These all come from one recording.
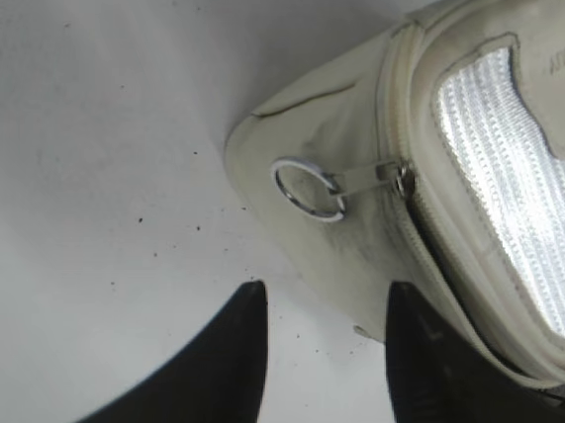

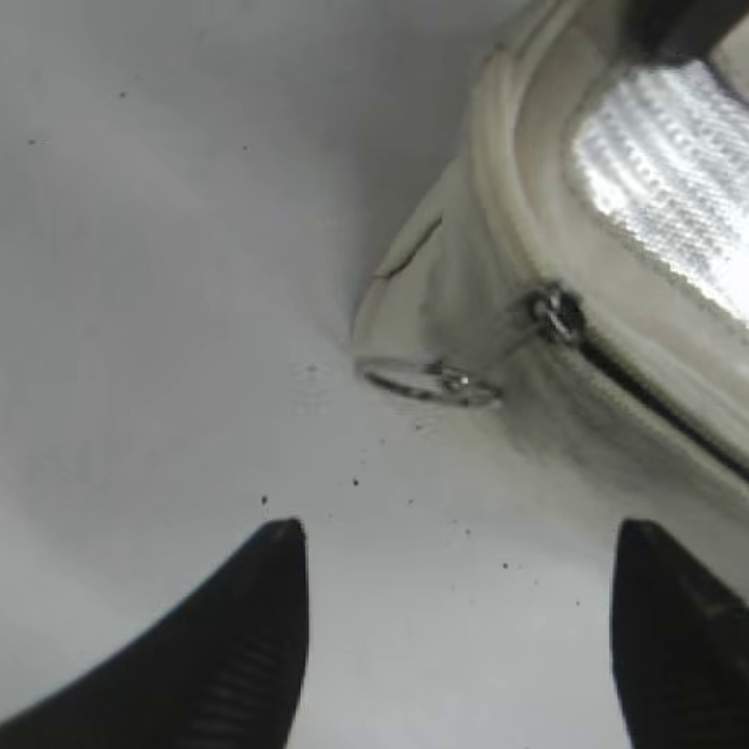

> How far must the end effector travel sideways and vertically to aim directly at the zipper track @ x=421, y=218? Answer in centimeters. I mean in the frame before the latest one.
Right: 3 cm, up: 2 cm
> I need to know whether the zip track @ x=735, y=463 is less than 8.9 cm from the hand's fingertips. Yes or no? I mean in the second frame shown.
Yes
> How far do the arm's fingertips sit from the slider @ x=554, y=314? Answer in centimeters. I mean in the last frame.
5 cm
